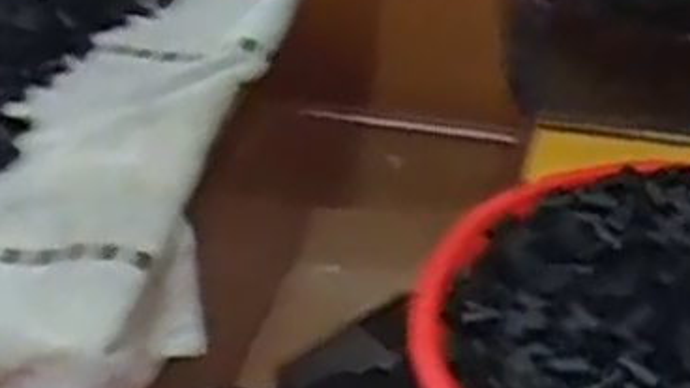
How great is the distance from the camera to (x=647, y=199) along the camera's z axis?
0.580 meters

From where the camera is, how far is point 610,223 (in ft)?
1.857

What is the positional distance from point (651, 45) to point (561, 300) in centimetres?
21.9

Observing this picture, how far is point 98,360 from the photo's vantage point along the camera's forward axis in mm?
591

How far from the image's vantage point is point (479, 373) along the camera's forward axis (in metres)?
0.525

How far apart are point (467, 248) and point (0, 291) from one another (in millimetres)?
221

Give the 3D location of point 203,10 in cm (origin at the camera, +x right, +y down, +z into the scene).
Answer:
(-9.1, -11.8, 81.3)

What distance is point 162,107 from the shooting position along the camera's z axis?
0.707m

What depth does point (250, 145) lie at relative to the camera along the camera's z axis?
111.3 cm

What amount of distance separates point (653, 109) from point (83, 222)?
329 millimetres

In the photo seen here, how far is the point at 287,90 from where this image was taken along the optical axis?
108.7 cm

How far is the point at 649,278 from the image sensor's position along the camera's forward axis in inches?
20.85

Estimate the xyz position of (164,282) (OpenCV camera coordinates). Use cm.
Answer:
(-9.2, 4.5, 64.8)

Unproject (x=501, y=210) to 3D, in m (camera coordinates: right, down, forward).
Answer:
(0.077, 0.008, 0.619)

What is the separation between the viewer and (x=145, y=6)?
82.4cm

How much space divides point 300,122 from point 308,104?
0.057 feet

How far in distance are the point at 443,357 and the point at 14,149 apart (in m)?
0.291
